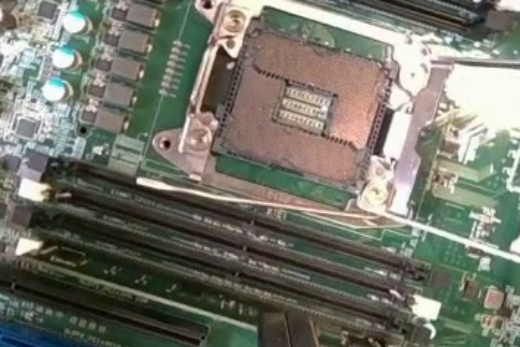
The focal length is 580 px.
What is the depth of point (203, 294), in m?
0.222
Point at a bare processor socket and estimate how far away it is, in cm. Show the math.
Pixel: (294, 103)
Endpoints: (233, 88), (376, 127)
Apparent size = sqrt((376 - 233)^2 + (127 - 88)^2) = 148 px
Real size: about 5.6 cm
Distance from the camera = focal length * real size / apparent size = 580 * 5.6 / 148 = 21.9 cm
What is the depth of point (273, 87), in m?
0.220
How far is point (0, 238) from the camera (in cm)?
22.5
